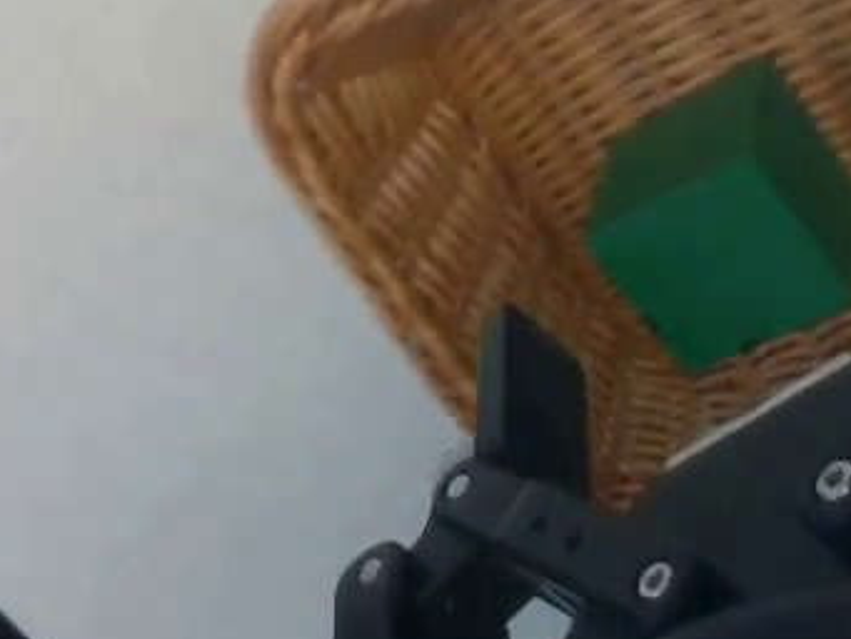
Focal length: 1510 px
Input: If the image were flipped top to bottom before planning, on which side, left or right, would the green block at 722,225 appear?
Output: Right.
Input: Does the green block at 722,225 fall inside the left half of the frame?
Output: No.
